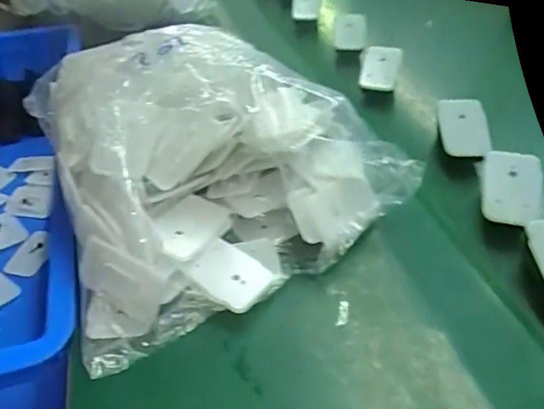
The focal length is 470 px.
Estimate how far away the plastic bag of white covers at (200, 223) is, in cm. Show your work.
Edge pixels: (82, 331), (424, 165)
True size ≈ 33.8 cm
Size in the image = √((424 − 82)² + (331 − 165)²) = 380 px
Depth = focal length × true size ÷ size in the image = 470 × 33.8 ÷ 380 = 41.8 cm
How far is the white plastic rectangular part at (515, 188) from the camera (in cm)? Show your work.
Edge pixels: (512, 152), (512, 225)
True size ≈ 5.8 cm
Size in the image = 225 − 152 = 73 px
Depth = focal length × true size ÷ size in the image = 470 × 5.8 ÷ 73 = 37.3 cm
